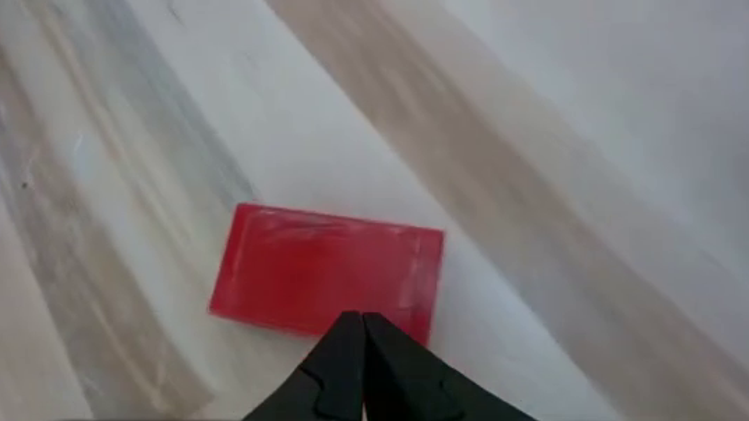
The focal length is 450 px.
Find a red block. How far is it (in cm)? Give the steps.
Position in the image: (314, 265)
Edge pixels: (222, 261), (436, 291)
Apparent size = sqrt((436 - 222)^2 + (291 - 261)^2) = 216 px
Physical size ≈ 6.2 cm
Depth = focal length * physical size / apparent size = 450 * 6.2 / 216 = 12.9 cm
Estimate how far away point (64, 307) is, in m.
0.168
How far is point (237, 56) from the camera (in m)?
0.172
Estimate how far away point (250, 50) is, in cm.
17.1
